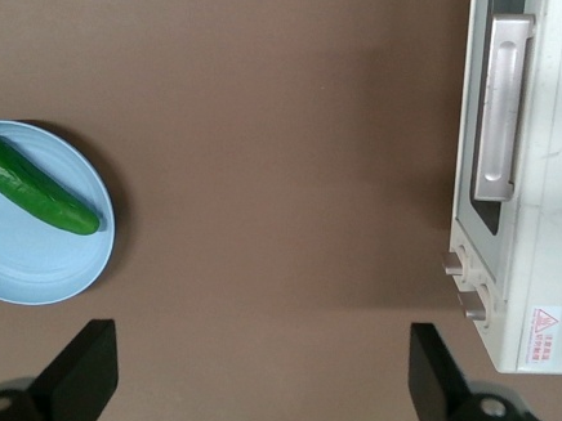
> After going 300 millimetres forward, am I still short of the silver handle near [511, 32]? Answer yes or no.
no
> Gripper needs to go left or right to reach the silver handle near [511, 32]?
right
